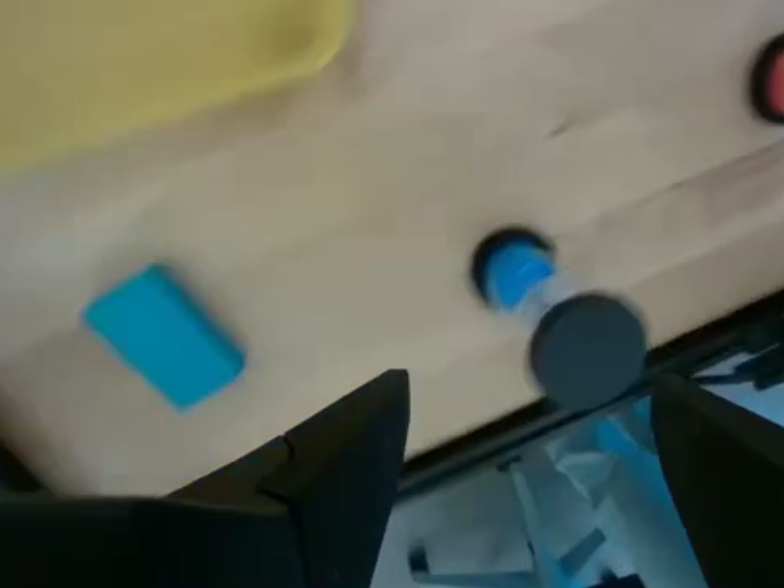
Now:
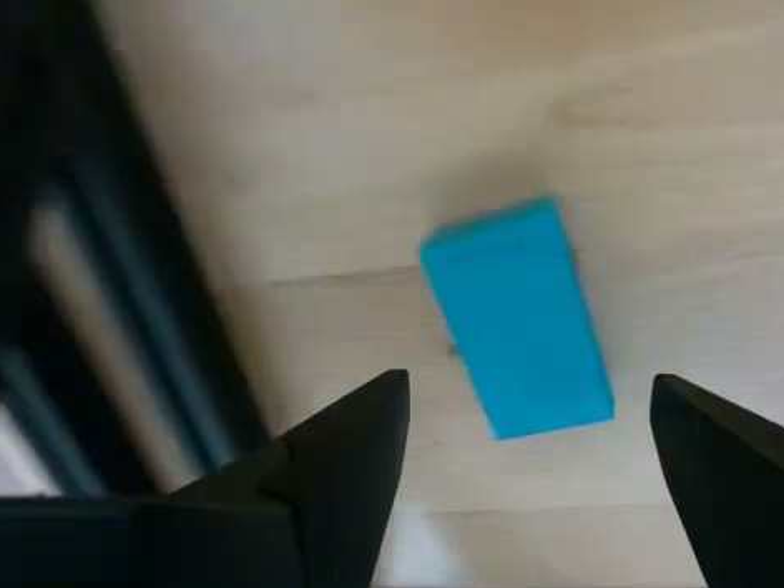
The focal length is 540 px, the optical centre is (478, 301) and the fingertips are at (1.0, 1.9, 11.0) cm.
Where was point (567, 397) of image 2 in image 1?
[206, 371]
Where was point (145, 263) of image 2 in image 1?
out of view
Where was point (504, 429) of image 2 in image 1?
[180, 401]
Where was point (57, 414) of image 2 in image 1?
out of view
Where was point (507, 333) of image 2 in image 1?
[153, 342]
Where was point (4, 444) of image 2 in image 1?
out of view
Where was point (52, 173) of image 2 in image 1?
out of view
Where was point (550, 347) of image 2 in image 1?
[183, 343]
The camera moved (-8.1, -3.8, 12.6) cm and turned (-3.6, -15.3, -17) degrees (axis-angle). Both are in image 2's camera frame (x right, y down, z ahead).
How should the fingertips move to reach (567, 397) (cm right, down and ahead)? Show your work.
Same point in image 1: (206, 371)
Lens distortion: small
Without the rotation = (206, 371) rotated by (3.6, 15.3, 17) degrees = (365, 278)
Shift in x = 365 − 567 = -202 px
Pixels from centre = 365 − 478 = -113 px
Depth = (focal length × move right − pixels from centre × move ahead) ÷ shift = (540 × (-8.1) − (-113) × 12.6) ÷ (-202) = (-4374 − (-1423.8)) ÷ (-202) = -2950.2 ÷ (-202) = 14.6 cm
Right of the camera = (x − centre x) × depth ÷ focal length = (567 − 478) × 14.6 ÷ 540 = 2.4 cm
Down from the camera = (y − centre y) × depth ÷ focal length = (397 − 301) × 14.6 ÷ 540 = 2.6 cm
Offset = (right, down, depth) − fingertips = (2.4, 2.6, 14.6) − (1.0, 1.9, 11.0) = (1.4, 0.7, 3.6) cm
Between the fingers? no
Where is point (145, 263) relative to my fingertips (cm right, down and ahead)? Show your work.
Same point in image 1: out of view, so can't triangulate
Depth by eye ≈ 14.6 cm
Right of the camera = (x − centre x) × depth ÷ focal length = (145 − 478) × 14.6 ÷ 540 = -9.0 cm
Down from the camera = (y − centre y) × depth ÷ focal length = (263 − 301) × 14.6 ÷ 540 = -1.0 cm
Offset = (right, down, depth) − fingertips = (-9.0, -1.0, 14.6) − (1.0, 1.9, 11.0) = (-10.0, -2.9, 3.6) cm
Between the fingers? no
